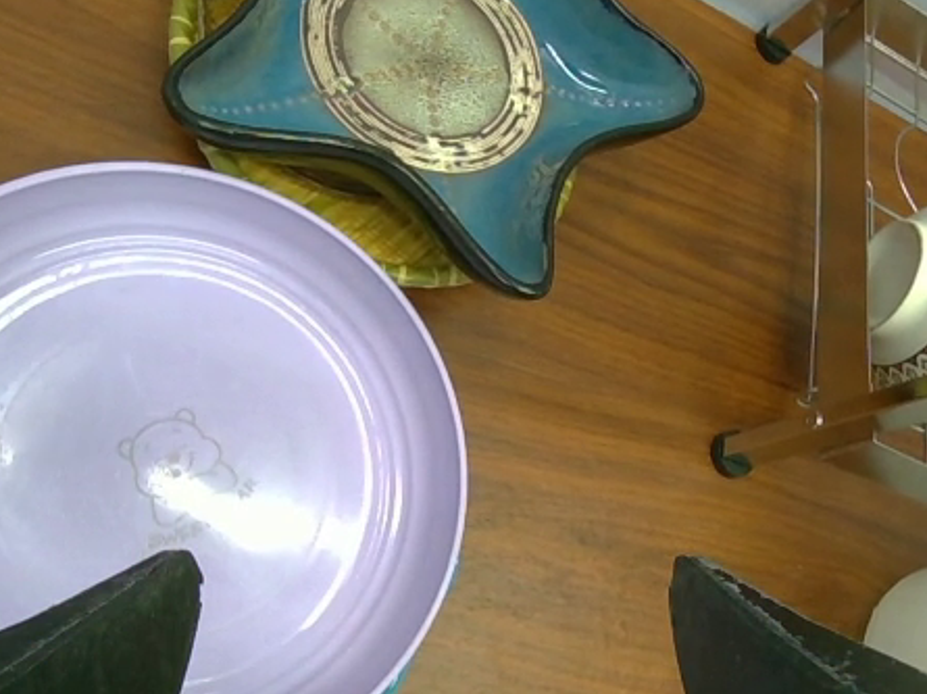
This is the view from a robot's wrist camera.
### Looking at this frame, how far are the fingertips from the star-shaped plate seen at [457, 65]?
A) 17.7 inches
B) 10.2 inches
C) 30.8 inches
B) 10.2 inches

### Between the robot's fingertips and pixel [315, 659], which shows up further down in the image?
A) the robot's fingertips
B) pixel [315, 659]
B) pixel [315, 659]

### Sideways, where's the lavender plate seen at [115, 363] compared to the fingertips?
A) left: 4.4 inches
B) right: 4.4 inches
A) left: 4.4 inches

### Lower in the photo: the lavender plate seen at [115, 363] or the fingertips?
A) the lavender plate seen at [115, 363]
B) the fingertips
B) the fingertips

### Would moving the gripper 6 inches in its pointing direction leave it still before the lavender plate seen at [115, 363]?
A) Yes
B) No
B) No

